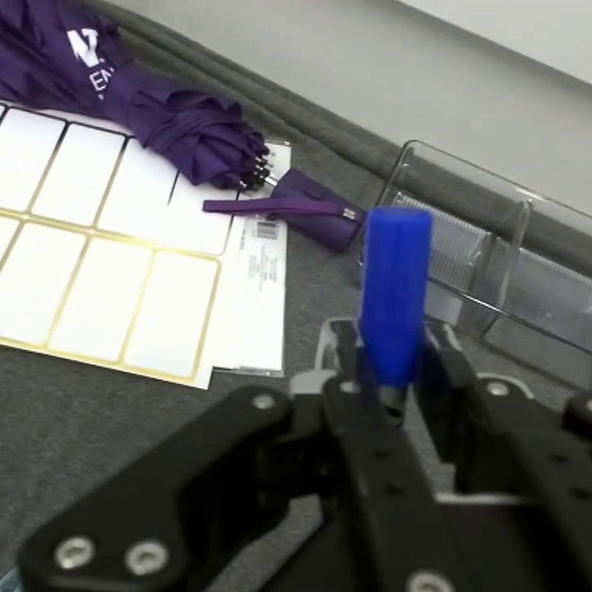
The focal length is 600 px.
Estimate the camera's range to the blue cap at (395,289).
Depth: 6 inches.
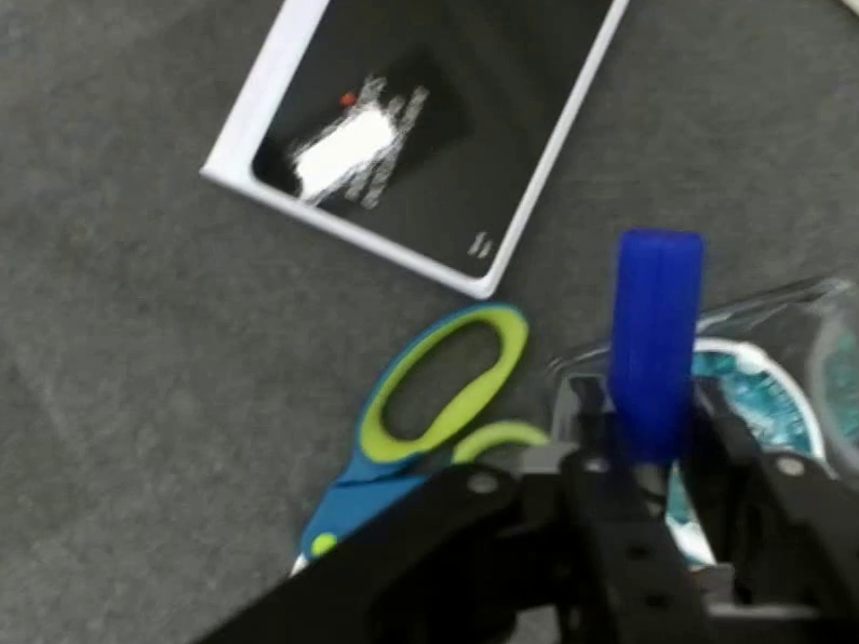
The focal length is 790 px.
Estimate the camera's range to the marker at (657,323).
Depth: 6 inches.
